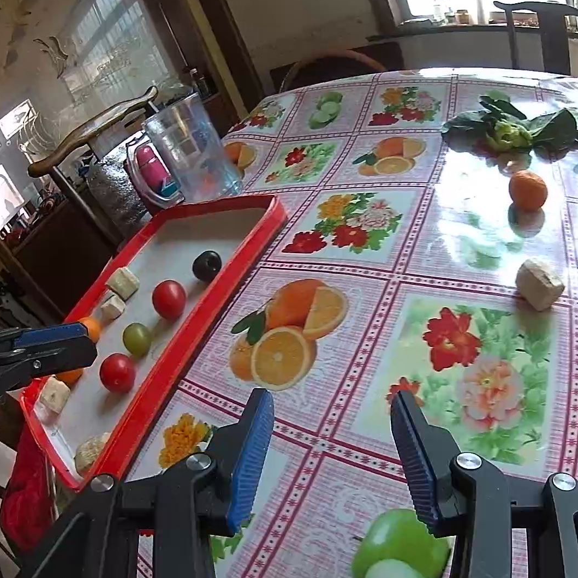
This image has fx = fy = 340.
please estimate depth for the orange seen at [281, 360]
Options: 45.4 cm | 20.9 cm
20.9 cm
Grasp planning: width of the orange seen at [281, 360]?
Options: 3.0 cm | 4.3 cm
4.3 cm
Where along the depth axis is the red tray, counting from the camera?
Options: 18.5 cm | 12.5 cm
18.5 cm
Could you work out the distance between the orange seen at [281, 360] and the red tray seen at [136, 419]?
Options: 6.2 cm | 10.6 cm | 3.7 cm
10.6 cm
